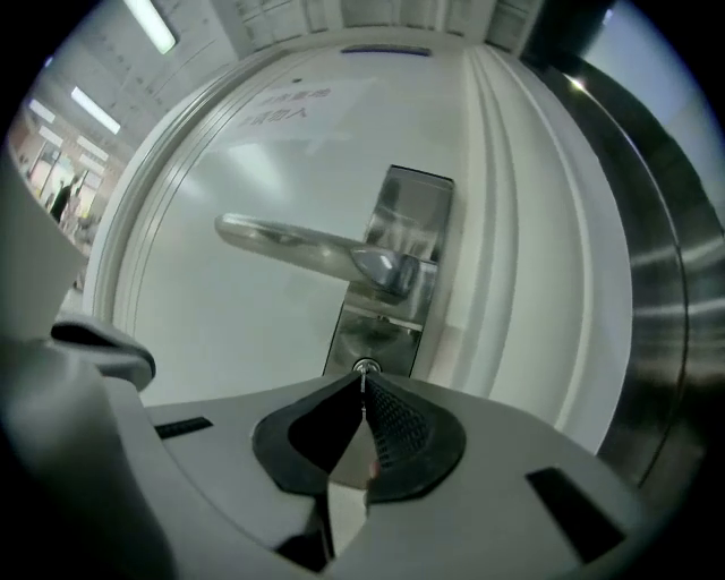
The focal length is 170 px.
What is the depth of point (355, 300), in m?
0.136
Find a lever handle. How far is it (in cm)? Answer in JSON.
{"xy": [389, 271], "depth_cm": 8.1}
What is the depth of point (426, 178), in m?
0.150
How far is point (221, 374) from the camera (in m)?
0.144
